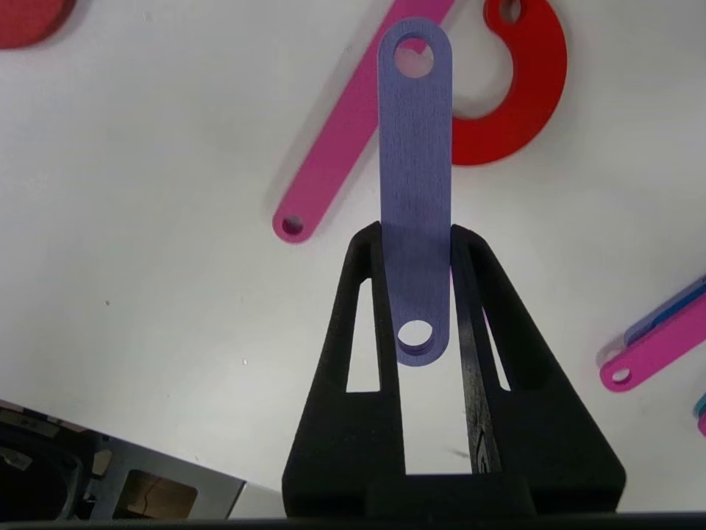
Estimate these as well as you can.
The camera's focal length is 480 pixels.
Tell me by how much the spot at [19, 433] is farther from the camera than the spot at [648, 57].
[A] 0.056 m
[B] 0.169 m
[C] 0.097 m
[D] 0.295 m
[B] 0.169 m
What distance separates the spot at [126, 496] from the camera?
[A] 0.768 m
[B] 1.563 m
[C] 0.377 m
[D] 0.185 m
[C] 0.377 m
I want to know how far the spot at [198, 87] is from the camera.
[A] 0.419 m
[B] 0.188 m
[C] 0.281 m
[B] 0.188 m
